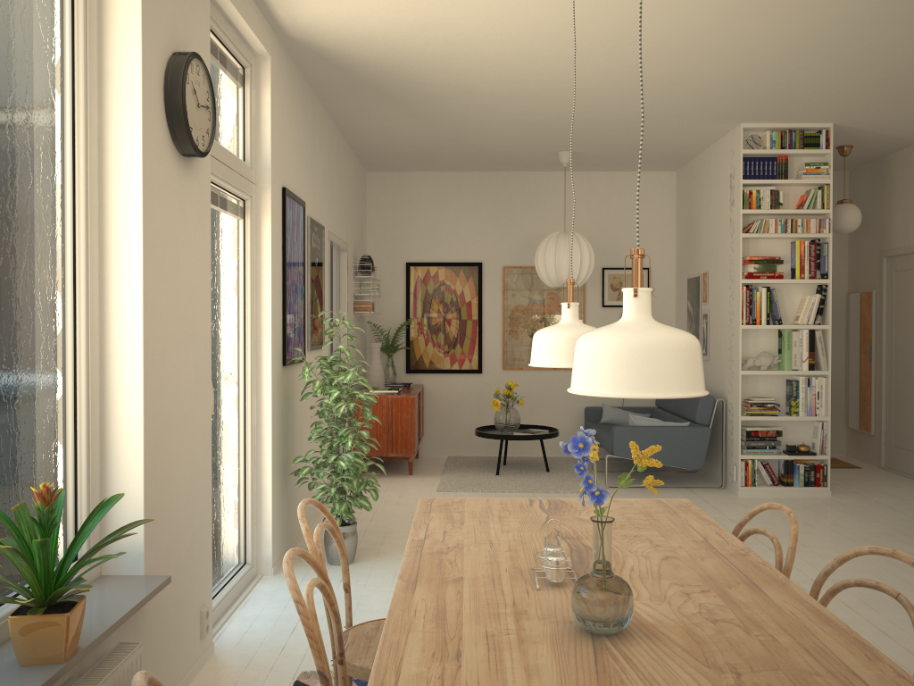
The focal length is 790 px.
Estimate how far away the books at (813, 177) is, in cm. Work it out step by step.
Endpoints: (796, 177), (829, 177)
True size ≈ 26.3 cm
Apparent size = 829 − 796 = 33 px
Depth = focal length × true size ÷ apparent size = 790 × 26.3 ÷ 33 = 629.6 cm
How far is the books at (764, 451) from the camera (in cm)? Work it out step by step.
Endpoints: (741, 452), (782, 450)
True size ≈ 33.2 cm
Apparent size = √((782 − 741)² + (452 − 450)²) = 41 px
Depth = focal length × true size ÷ apparent size = 790 × 33.2 ÷ 41 = 639.7 cm
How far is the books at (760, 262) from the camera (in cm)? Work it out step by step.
Endpoints: (742, 262), (783, 262)
True size ≈ 32.2 cm
Apparent size = 783 − 742 = 41 px
Depth = focal length × true size ÷ apparent size = 790 × 32.2 ÷ 41 = 620.4 cm
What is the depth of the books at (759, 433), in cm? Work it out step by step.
Endpoints: (741, 433), (782, 433)
True size ≈ 32.7 cm
Apparent size = 782 − 741 = 41 px
Depth = focal length × true size ÷ apparent size = 790 × 32.7 ÷ 41 = 630.1 cm
